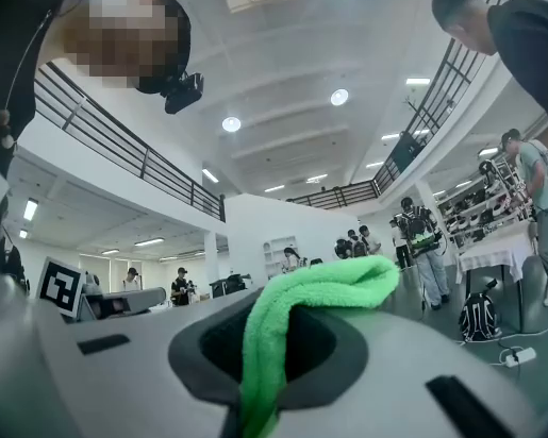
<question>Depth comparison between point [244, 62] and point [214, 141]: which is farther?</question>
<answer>point [214, 141]</answer>
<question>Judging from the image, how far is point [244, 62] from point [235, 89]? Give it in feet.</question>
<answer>2.5</answer>
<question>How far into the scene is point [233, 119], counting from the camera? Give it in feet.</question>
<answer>11.6</answer>
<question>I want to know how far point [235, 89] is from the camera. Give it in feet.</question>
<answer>11.1</answer>
